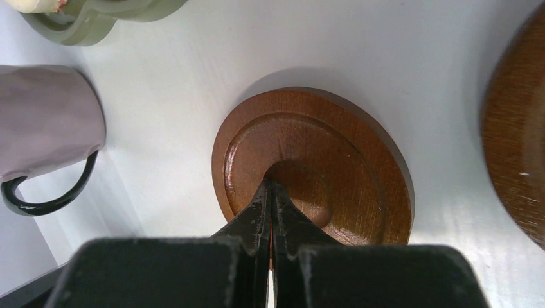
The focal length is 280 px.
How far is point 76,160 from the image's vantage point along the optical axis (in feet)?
0.766

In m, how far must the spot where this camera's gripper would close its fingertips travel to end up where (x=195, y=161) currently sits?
0.068

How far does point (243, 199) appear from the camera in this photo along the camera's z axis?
16.0 centimetres

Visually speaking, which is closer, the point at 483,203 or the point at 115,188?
the point at 483,203

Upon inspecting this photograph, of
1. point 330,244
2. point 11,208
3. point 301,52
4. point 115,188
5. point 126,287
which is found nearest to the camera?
point 126,287

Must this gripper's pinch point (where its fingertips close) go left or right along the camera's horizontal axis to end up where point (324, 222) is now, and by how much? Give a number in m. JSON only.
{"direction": "right", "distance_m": 0.025}

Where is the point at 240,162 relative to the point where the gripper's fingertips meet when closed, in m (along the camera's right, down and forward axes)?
(-0.018, -0.012, 0.004)

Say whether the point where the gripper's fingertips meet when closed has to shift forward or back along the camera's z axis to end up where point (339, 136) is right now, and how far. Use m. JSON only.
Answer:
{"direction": "back", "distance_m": 0.033}

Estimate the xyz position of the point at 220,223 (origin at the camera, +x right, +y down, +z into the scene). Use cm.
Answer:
(-3.9, 5.0, 19.7)

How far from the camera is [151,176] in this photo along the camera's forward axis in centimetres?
22.7

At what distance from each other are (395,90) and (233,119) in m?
0.080

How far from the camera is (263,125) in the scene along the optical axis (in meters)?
0.136

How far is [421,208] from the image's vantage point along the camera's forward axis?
0.391 feet

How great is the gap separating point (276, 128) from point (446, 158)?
0.072 meters

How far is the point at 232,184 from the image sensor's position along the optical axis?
16.2 centimetres

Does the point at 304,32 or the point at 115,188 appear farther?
the point at 115,188

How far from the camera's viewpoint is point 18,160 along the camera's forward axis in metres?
0.186

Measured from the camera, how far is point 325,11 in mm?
114

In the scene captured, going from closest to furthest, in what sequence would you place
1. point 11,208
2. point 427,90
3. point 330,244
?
point 330,244, point 427,90, point 11,208

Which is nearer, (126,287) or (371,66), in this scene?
(126,287)

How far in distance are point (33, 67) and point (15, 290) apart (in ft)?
0.574

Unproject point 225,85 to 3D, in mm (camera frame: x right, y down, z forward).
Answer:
(-27, -39, 155)

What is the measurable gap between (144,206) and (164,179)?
5.3cm

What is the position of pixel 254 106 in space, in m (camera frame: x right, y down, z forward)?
(-0.010, -0.024, 0.138)

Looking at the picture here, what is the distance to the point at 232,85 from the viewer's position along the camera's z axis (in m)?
0.152

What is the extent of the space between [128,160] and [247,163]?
14.2 cm

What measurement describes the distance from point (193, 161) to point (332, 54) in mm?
119
